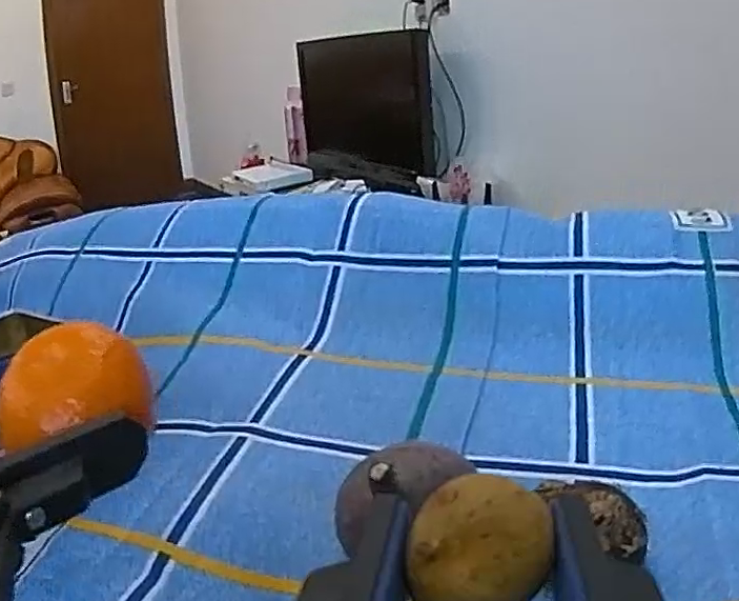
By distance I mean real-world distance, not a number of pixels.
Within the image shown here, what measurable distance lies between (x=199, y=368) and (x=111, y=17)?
447.4 centimetres

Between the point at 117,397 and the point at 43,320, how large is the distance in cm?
24.7

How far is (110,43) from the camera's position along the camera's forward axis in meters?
4.009

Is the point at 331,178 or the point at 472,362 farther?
the point at 331,178

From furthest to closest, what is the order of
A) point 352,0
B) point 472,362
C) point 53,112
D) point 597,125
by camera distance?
point 53,112 → point 352,0 → point 597,125 → point 472,362

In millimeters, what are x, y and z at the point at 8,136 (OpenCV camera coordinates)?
(-2486, -1136, 3805)

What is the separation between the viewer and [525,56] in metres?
1.585

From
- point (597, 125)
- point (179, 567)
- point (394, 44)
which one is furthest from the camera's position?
point (394, 44)

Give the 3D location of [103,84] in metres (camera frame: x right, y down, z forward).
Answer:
(-1.893, -1.506, 4.070)

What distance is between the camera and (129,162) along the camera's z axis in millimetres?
4346

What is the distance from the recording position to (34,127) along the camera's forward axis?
389.0cm

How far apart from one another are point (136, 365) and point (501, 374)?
0.215 meters

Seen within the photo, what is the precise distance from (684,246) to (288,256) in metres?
0.254

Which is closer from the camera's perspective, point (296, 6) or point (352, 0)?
point (352, 0)

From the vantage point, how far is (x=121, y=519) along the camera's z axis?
0.250 metres

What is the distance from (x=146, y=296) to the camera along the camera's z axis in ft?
1.462

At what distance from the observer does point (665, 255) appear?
344 millimetres

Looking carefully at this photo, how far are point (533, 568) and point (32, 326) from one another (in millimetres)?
372

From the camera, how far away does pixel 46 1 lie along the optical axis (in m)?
3.669

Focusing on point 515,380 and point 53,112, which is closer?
point 515,380

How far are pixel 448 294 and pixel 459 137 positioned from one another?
161.0 centimetres

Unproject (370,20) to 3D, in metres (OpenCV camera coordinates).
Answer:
(-0.024, -0.997, 2.154)

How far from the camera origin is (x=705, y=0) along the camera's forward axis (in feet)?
3.600
